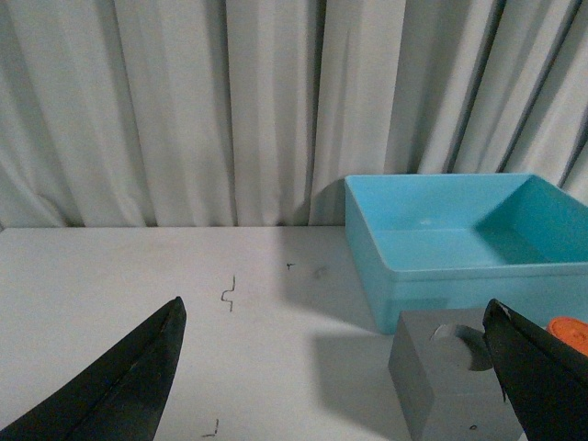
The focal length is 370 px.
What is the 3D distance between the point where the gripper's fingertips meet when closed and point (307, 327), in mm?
355

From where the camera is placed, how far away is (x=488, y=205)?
0.61 m

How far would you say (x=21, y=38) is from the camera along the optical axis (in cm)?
44.7

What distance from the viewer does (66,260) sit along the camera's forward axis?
0.55 metres

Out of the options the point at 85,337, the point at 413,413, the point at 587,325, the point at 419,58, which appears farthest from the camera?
the point at 419,58

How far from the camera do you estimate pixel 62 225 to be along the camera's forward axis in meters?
0.62

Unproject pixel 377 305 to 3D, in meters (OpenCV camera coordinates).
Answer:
(0.098, 0.093, 0.429)

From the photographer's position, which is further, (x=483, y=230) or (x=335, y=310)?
(x=483, y=230)

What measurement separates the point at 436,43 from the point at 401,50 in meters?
0.05

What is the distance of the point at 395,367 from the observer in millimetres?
368

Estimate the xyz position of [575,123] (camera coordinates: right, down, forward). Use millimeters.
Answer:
(427, -155, 550)

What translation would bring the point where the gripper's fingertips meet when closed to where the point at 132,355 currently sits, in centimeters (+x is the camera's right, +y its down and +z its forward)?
(-4.2, 0.6, -2.6)

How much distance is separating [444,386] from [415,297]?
0.12 metres

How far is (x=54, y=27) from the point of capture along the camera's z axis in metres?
0.44

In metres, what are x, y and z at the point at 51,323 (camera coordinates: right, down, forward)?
(-0.295, 0.120, 0.443)

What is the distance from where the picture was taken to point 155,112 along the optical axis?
0.51 meters

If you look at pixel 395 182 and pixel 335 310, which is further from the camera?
pixel 395 182

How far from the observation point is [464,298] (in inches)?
15.58

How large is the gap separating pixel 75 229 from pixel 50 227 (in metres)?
0.05

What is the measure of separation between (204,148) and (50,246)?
0.964 feet

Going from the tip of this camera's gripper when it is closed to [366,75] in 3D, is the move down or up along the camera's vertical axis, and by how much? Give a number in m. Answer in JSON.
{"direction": "up", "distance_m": 0.221}

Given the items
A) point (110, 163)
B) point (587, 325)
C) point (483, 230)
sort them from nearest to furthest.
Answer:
1. point (587, 325)
2. point (110, 163)
3. point (483, 230)

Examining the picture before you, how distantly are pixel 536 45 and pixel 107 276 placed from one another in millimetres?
655

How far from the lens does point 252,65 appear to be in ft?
1.55

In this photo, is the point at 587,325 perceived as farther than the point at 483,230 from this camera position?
No

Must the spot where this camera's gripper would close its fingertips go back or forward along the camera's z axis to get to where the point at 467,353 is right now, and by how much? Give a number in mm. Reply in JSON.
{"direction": "forward", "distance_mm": 210}

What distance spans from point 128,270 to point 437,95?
51.4cm
